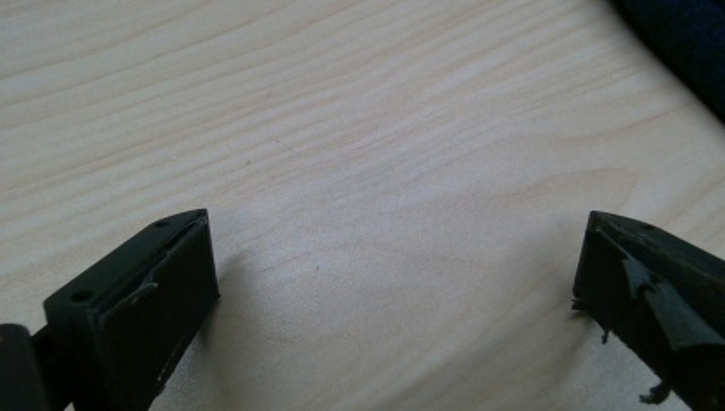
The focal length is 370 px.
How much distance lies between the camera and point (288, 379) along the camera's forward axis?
3.57 inches

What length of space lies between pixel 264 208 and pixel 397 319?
0.162ft

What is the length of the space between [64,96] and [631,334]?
177mm

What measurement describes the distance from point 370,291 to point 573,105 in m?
0.093

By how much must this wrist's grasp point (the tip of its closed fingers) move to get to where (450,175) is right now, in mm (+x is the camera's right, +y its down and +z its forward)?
(17, -17, 0)

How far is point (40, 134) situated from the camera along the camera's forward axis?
121 mm

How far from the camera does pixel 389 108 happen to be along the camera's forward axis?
124 millimetres

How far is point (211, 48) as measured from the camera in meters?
0.137

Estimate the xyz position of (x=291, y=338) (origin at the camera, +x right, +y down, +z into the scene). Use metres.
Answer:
(-0.018, 0.034, 0.095)

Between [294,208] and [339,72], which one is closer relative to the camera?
[294,208]

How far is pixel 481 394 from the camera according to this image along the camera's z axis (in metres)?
0.088

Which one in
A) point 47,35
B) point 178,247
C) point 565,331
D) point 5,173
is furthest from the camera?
point 47,35

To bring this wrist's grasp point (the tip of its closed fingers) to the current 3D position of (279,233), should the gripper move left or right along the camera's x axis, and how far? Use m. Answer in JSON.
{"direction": "left", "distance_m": 0.033}

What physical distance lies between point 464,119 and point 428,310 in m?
0.063

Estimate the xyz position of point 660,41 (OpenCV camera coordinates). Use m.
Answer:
(0.106, -0.058, 0.131)

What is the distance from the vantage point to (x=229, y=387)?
8.9cm

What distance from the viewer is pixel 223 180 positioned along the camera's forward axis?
0.113 metres

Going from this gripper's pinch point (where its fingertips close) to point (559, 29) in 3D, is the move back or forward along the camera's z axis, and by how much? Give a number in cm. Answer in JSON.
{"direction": "forward", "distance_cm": 2.7}

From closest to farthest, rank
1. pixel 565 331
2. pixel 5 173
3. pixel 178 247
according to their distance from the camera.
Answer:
1. pixel 178 247
2. pixel 565 331
3. pixel 5 173

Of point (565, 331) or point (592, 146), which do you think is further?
point (592, 146)

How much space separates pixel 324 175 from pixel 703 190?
114 mm

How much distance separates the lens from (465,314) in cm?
9.7

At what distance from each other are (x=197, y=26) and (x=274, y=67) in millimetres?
39

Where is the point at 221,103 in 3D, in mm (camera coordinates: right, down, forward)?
(-48, -35, 126)

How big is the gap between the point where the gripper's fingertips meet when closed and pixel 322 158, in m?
0.031

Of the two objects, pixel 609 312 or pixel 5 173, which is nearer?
pixel 609 312

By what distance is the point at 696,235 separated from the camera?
104 mm
